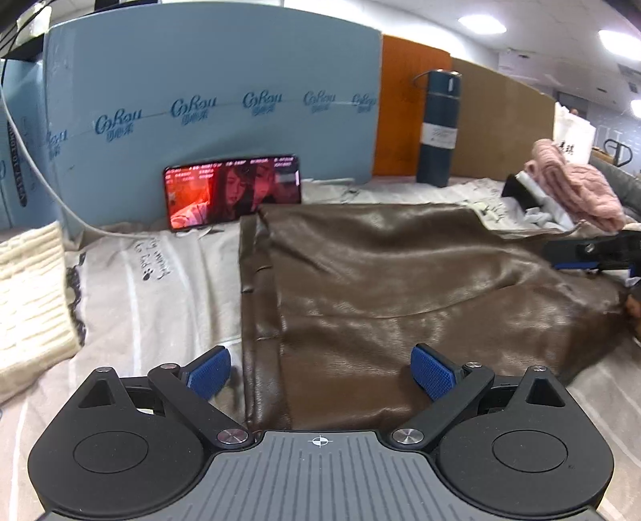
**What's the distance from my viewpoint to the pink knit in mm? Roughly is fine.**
I'd say 336 mm.

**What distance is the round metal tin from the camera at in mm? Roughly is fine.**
There isn't a round metal tin in this view.

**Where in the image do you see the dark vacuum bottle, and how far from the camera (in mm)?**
438,128, 449 mm

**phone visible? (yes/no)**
yes

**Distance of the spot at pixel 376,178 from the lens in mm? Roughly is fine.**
Looks like 510 mm.

